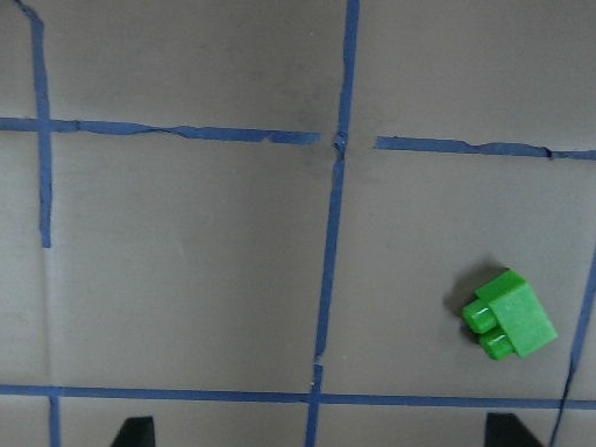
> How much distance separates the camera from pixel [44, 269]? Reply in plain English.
That's 450 mm.
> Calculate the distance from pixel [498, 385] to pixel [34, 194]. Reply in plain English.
~448 mm
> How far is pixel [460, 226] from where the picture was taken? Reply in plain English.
469 mm or so.
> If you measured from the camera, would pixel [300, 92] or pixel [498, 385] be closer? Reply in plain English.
Pixel [300, 92] sits closer.
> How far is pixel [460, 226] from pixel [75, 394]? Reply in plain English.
They're about 375 mm apart.
